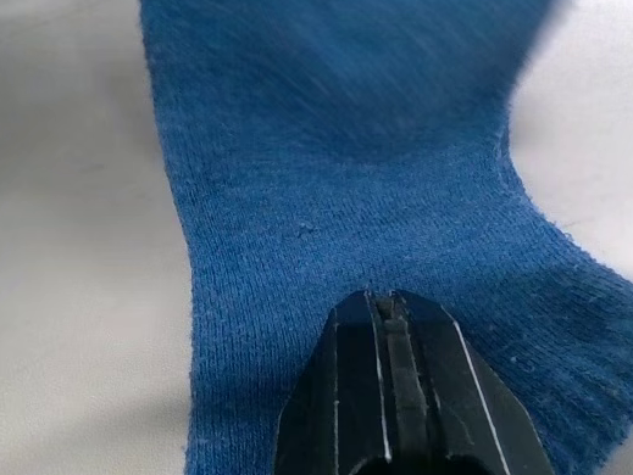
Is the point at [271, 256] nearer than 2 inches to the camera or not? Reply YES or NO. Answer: NO.
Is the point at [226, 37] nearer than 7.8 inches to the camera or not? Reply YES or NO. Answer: YES.
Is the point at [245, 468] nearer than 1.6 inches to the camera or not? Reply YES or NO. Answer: NO.
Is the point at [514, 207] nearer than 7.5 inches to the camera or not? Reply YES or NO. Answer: YES.
